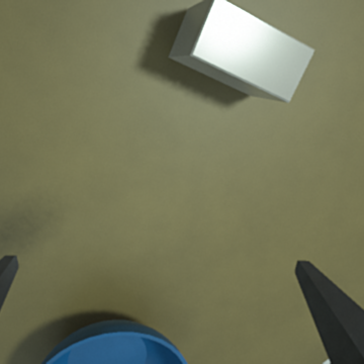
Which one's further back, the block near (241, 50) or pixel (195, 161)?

I think pixel (195, 161).

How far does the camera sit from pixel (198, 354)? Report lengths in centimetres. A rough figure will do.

About 32 cm.

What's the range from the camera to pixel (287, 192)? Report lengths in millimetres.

Looks like 292 mm.

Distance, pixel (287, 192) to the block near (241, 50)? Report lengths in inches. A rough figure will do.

Somewhere around 5 in.

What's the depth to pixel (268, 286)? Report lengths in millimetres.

Pixel (268, 286) sits about 319 mm away.

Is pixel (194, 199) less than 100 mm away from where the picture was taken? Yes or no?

No

